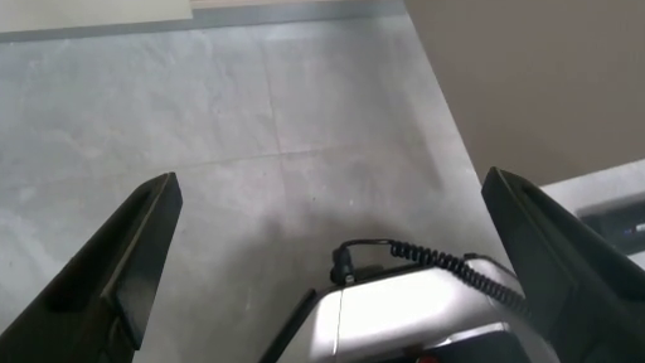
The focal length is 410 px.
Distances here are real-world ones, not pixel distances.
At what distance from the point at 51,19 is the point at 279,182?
0.416 meters

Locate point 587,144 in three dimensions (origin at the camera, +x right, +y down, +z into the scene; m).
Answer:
(0.310, -0.043, 0.494)

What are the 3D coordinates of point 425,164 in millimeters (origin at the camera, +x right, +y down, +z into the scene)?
(193, -32, 793)

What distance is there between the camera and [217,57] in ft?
2.439

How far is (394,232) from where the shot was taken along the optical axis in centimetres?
75.4

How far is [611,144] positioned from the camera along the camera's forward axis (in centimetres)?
47.0

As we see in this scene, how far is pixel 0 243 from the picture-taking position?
1.982 ft

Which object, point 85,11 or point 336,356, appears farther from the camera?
point 85,11

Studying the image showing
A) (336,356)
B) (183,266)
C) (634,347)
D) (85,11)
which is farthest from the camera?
(183,266)

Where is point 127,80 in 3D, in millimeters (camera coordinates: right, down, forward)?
(-339, -176, 703)

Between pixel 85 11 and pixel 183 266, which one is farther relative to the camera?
pixel 183 266

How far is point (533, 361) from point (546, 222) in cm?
49.9

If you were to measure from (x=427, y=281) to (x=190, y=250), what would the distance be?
0.390 meters

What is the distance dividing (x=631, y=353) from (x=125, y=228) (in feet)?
0.390

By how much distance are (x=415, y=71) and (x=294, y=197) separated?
352mm

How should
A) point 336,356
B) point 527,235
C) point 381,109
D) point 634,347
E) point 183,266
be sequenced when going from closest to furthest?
point 634,347 → point 527,235 → point 336,356 → point 183,266 → point 381,109

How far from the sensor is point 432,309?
0.500m

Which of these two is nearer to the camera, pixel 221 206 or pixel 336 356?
pixel 336 356

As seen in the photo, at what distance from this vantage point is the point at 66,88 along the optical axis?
2.217ft

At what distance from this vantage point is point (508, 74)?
583 mm

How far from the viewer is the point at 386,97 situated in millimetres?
805

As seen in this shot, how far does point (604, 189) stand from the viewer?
0.853m

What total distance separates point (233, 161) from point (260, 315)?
0.270m
